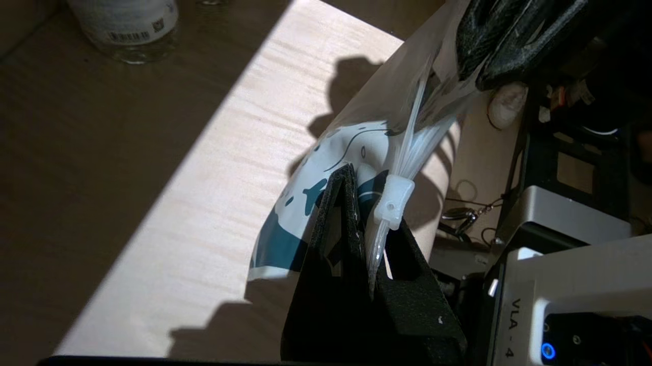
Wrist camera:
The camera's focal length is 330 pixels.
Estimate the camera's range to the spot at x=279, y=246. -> 13.3 centimetres
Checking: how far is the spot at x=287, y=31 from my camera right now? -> 30.2 centimetres
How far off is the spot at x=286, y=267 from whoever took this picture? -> 13.0 centimetres
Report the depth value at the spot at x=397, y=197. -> 8.8 centimetres
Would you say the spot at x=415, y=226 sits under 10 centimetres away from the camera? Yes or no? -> no
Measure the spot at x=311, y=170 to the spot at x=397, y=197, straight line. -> 6.0 centimetres
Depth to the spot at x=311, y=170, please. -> 14.1 centimetres
